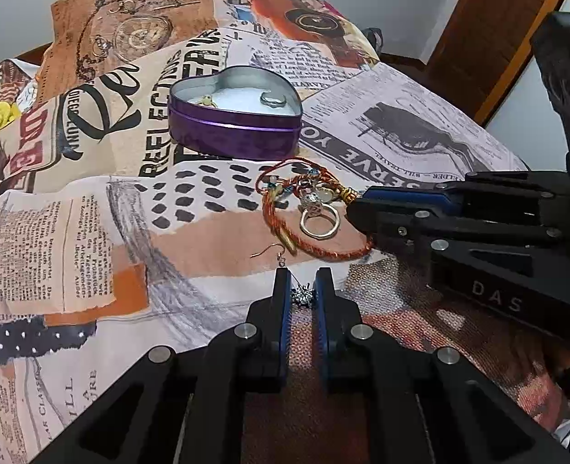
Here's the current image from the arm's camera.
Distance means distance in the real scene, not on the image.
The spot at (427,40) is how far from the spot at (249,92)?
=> 230.2 centimeters
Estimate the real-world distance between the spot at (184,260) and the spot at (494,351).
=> 14.8 centimeters
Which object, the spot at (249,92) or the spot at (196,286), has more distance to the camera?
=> the spot at (249,92)
